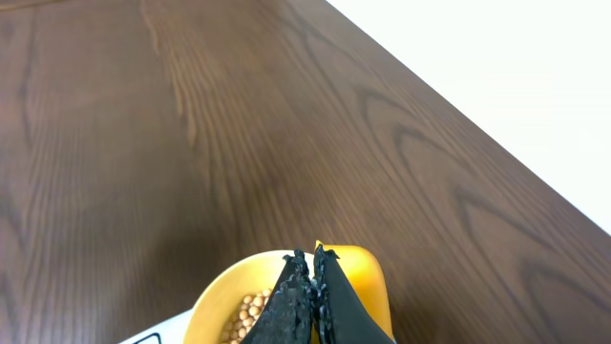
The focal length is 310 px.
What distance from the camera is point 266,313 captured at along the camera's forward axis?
6.8 cm

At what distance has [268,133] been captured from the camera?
1.304ft

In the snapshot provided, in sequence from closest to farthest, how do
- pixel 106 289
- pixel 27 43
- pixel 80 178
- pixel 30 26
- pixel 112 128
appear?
pixel 106 289, pixel 80 178, pixel 112 128, pixel 27 43, pixel 30 26

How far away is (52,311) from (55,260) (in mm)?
50

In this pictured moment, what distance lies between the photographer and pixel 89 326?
0.258m

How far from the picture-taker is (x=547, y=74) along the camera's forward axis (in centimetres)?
31.6

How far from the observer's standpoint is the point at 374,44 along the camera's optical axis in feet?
1.749

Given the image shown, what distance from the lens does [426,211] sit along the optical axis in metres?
0.329

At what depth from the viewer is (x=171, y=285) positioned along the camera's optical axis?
0.916 feet

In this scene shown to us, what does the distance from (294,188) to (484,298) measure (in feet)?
0.683

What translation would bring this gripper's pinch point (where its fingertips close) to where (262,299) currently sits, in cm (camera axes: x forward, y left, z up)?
(13.1, 2.9, -6.0)

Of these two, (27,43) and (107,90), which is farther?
(27,43)

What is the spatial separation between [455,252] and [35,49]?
68.8 centimetres

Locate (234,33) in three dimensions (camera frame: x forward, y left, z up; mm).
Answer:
(547, 120, 242)

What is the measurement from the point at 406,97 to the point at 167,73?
36.1cm

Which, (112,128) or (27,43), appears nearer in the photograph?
(112,128)

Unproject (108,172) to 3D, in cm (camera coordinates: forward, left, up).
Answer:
(35.7, 22.5, -0.2)

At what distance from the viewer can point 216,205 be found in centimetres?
33.0

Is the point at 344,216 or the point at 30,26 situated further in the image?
the point at 30,26

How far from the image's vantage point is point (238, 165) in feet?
1.197

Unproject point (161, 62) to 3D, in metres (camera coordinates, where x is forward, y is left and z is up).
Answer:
(0.490, 0.224, 0.171)

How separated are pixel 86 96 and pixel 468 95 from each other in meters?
0.530

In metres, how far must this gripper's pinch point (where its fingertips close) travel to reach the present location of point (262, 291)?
0.147

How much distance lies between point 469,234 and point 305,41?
0.398 meters

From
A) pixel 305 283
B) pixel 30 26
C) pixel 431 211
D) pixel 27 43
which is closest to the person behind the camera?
pixel 305 283

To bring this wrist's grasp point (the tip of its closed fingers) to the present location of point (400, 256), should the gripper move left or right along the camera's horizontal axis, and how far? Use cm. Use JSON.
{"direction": "right", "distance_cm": 9.5}

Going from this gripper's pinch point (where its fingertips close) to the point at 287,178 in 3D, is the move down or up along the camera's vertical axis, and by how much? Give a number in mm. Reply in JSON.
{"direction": "up", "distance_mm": 26}
